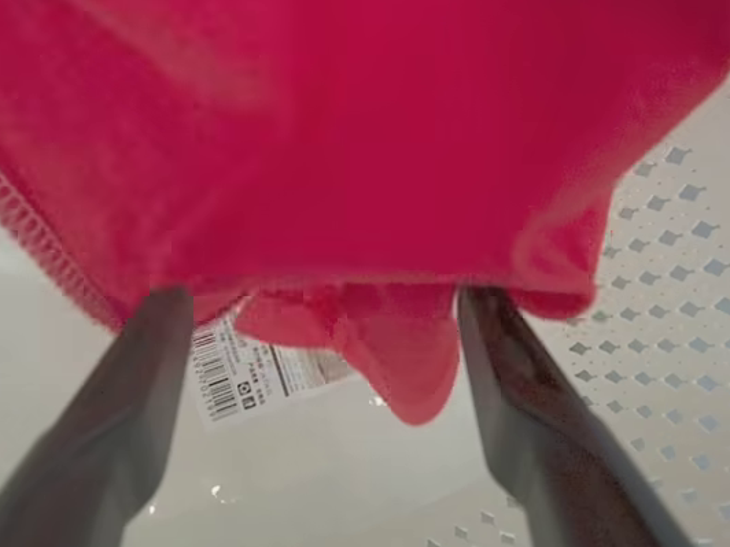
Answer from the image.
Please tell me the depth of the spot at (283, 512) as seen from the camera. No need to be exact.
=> 25 cm
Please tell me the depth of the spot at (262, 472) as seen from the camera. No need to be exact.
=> 25 cm
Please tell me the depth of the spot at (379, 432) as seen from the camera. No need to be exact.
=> 26 cm
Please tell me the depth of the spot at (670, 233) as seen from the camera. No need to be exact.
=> 20 cm
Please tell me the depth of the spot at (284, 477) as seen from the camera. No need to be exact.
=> 25 cm
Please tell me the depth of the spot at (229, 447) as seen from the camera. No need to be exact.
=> 25 cm
